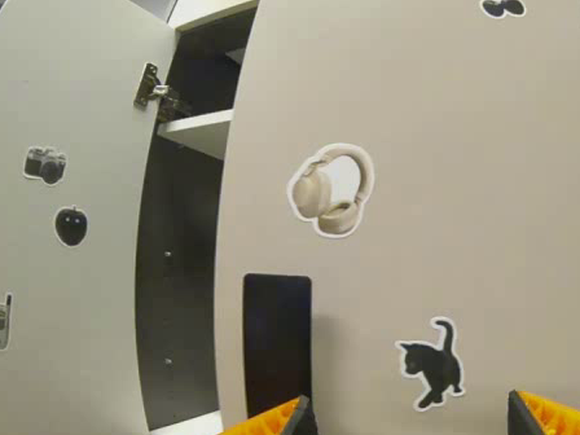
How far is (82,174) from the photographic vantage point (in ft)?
1.519

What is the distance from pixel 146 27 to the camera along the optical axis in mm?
519

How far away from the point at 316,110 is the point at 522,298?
0.611 feet

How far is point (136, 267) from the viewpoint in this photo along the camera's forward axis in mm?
543

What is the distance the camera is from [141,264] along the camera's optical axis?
55.2cm

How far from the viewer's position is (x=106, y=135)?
0.490 meters

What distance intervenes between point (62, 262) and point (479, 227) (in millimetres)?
443

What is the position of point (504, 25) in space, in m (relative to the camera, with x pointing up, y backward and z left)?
(0.160, -0.239, -0.146)

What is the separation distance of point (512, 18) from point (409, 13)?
0.078 meters

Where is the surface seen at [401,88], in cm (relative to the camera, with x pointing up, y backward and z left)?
(9.5, -24.8, -6.9)

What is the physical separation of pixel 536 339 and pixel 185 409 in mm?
572

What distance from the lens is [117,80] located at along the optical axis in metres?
0.493

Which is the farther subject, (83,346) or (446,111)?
(83,346)

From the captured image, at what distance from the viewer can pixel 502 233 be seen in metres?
0.226

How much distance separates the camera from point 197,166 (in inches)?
25.64

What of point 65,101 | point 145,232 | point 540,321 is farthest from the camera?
point 145,232

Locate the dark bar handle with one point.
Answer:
[277, 350]

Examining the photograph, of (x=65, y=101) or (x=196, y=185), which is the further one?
(x=196, y=185)
